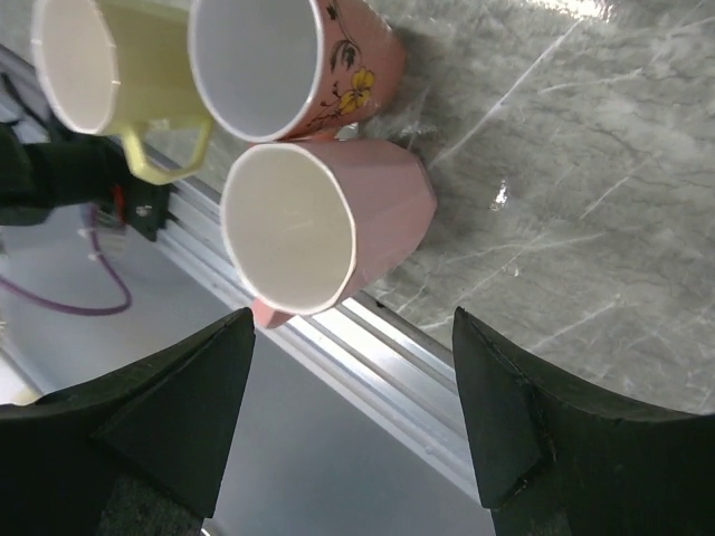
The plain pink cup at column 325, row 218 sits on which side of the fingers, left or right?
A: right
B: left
B: left
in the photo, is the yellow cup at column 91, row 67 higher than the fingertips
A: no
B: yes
B: yes
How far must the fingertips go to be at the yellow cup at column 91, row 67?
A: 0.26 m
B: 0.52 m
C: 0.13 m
A: 0.26 m
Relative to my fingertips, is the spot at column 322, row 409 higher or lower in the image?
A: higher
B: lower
B: lower
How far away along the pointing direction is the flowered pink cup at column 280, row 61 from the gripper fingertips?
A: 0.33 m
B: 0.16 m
B: 0.16 m
